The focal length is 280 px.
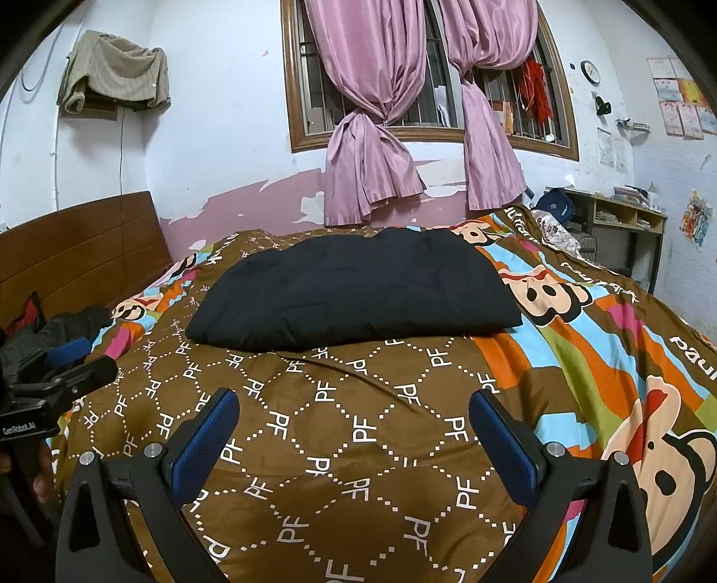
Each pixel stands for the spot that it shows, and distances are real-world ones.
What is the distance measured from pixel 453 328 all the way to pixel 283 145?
1.290 meters

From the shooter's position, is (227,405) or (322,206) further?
(322,206)

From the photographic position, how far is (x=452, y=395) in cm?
30.5

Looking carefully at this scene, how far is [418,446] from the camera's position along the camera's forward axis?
0.877 ft

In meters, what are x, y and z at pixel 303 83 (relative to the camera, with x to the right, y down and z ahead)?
(-0.265, -1.200, 1.056)

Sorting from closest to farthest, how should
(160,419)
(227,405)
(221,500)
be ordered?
1. (227,405)
2. (221,500)
3. (160,419)

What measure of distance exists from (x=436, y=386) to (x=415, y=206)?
1.227 metres

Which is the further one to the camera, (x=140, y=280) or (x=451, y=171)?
(x=451, y=171)

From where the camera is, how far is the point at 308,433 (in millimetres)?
300

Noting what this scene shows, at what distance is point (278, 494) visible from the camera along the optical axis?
0.745 feet

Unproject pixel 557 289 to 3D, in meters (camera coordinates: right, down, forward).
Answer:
(0.523, -0.060, 0.564)

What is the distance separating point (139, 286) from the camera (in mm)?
1063

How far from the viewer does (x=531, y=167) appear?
1.202m

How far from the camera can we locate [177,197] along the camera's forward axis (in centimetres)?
124.7

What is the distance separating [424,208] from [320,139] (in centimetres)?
64.7

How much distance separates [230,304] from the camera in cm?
42.5

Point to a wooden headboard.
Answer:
[81,251]

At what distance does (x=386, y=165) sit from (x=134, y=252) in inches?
52.25
